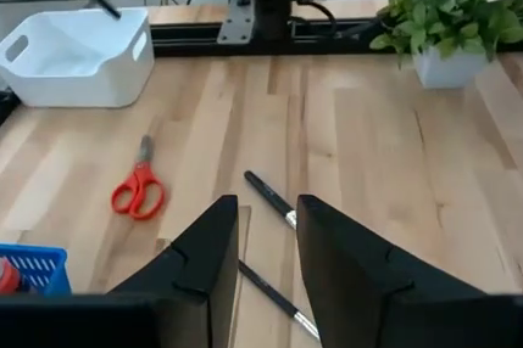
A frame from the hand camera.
**Question:** If the green plant were knocked straight sideways toward the closer of the photo's left and right edges, which edge would it head for, right or left?
**Answer:** right

**Question:** If someone said the camera shows the green plant on the gripper's right, would you agree or disagree?
**Answer:** agree

